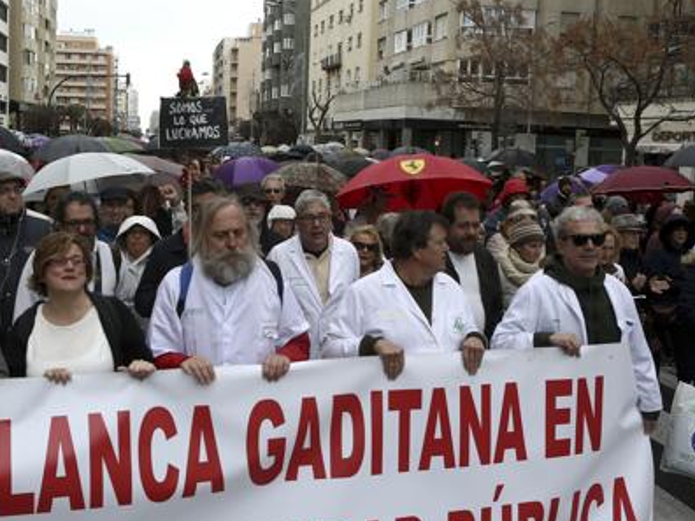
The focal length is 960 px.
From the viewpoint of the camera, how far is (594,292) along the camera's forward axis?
184 inches

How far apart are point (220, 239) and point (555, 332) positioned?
1.62 m

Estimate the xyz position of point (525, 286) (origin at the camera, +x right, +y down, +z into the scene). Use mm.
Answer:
(860, 128, 4716)

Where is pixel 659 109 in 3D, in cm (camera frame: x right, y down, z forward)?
(1118, -543, 3551)

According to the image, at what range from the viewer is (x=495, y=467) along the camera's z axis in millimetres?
3938

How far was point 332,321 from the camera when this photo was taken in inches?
171

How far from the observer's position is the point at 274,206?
24.6ft

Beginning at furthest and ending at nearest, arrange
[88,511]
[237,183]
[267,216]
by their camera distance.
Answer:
[237,183] > [267,216] > [88,511]

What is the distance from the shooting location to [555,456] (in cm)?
406

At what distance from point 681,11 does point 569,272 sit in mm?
35612

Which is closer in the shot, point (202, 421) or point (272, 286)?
point (202, 421)

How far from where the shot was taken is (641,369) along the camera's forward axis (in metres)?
4.75

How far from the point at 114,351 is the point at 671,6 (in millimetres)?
34459

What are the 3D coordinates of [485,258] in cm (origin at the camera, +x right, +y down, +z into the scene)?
(78, -1, 554)

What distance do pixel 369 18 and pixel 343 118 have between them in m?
7.10

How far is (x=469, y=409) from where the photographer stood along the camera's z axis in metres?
3.93

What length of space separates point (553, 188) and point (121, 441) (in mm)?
11343

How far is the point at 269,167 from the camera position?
12540 mm

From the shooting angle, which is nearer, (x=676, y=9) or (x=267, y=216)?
(x=267, y=216)

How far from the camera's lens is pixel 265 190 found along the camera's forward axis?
318 inches

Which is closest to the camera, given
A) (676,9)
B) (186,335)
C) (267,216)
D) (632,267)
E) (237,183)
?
(186,335)

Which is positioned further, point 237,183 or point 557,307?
point 237,183

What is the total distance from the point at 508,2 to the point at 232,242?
4284 centimetres
